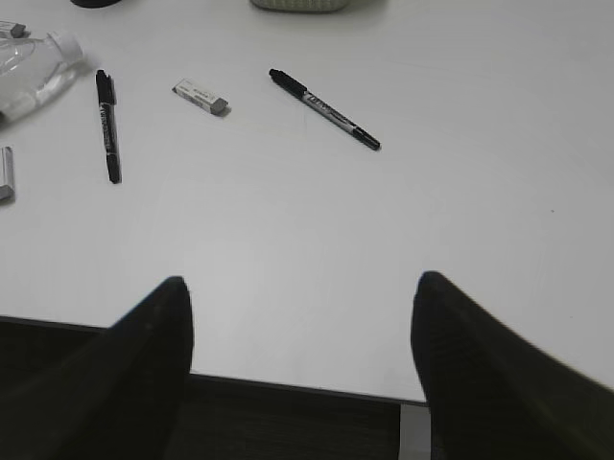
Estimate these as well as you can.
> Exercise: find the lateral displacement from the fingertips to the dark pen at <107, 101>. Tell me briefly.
Around 18.2 centimeters to the left.
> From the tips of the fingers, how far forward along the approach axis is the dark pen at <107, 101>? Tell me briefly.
About 36.5 centimeters along the axis.
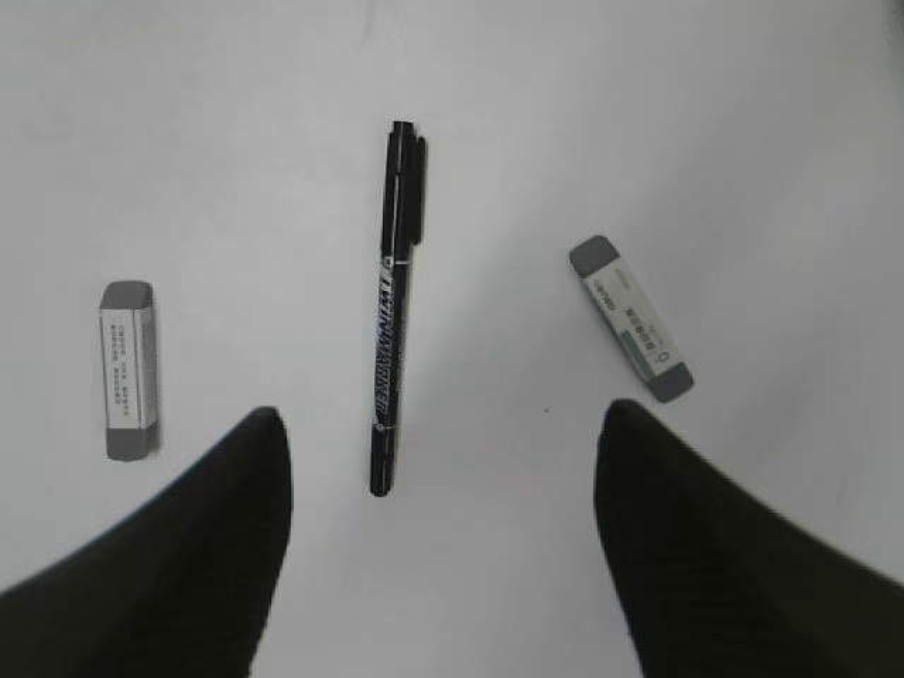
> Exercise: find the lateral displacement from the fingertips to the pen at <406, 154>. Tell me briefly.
Around 1.2 centimeters to the left.
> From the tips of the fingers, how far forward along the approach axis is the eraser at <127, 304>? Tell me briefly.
About 13.3 centimeters along the axis.
